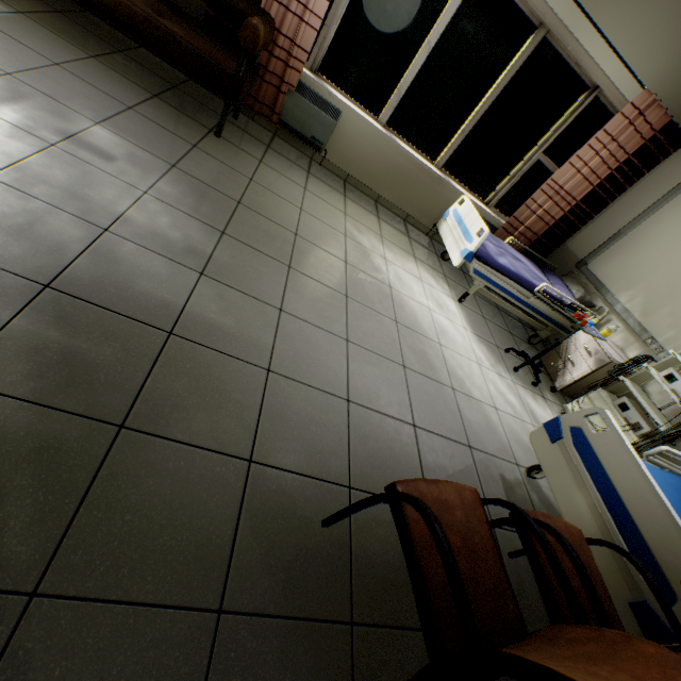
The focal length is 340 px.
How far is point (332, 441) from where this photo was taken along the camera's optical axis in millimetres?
1735

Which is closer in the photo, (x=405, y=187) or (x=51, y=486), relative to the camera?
(x=51, y=486)

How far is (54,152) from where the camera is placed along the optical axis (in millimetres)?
1922

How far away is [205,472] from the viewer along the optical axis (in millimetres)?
1310

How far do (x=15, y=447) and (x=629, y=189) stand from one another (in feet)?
21.1

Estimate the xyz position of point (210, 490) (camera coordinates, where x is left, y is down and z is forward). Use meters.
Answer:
(0.49, 0.56, 1.28)

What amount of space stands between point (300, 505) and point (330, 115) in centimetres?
408

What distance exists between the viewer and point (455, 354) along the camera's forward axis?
311 cm

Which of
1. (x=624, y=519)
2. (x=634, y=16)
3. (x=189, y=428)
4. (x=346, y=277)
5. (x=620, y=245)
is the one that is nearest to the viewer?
(x=189, y=428)

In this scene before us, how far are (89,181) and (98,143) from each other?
46cm

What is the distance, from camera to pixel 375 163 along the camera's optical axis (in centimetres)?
433

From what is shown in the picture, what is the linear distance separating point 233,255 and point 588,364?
3655 millimetres

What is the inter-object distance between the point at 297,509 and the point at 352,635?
0.47m

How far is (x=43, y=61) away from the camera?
7.91ft

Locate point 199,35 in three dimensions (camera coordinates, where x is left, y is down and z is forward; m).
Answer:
(1.22, -2.64, 2.95)

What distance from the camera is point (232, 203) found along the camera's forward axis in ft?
8.58

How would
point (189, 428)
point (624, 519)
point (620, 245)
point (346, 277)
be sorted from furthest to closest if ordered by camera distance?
point (620, 245)
point (346, 277)
point (624, 519)
point (189, 428)

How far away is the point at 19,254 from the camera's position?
144 centimetres

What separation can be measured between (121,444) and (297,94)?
3982 mm

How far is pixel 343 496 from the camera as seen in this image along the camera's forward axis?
1.57 m

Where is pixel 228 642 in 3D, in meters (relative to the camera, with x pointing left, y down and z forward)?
(0.34, 0.92, 1.04)

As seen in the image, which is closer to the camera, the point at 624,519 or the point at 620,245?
the point at 624,519

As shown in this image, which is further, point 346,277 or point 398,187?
point 398,187
